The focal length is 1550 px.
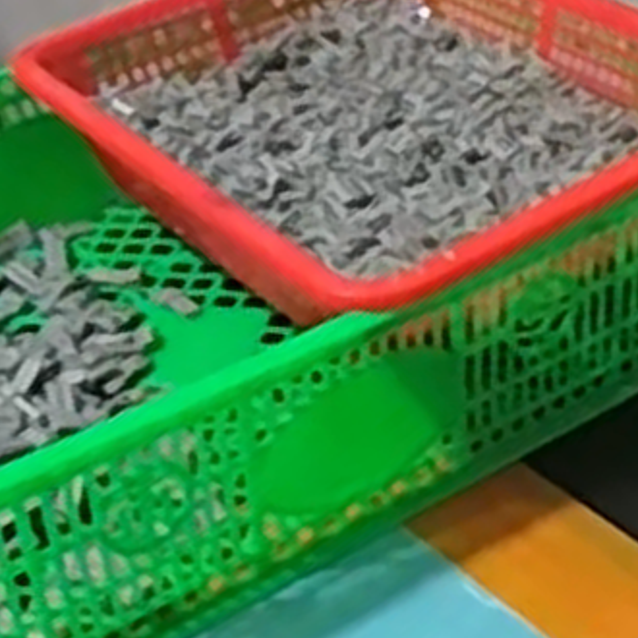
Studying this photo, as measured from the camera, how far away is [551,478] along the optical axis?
0.594 m

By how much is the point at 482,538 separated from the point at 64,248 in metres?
0.277

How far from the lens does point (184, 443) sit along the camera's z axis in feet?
1.680

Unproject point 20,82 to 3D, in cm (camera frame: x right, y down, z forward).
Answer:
(-13.4, -10.6, 70.0)

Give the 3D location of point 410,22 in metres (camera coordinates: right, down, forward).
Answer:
(0.046, -0.149, 0.777)

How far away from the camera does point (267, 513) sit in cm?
55.5

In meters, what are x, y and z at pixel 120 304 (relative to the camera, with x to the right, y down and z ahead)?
(-0.089, -0.007, 0.698)

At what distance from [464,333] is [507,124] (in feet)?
0.521

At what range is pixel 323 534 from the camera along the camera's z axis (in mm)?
579

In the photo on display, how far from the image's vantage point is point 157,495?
519 millimetres

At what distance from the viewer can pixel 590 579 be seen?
1.794ft

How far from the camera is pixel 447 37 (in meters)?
0.756

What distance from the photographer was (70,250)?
2.445ft

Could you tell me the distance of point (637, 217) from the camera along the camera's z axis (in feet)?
1.951
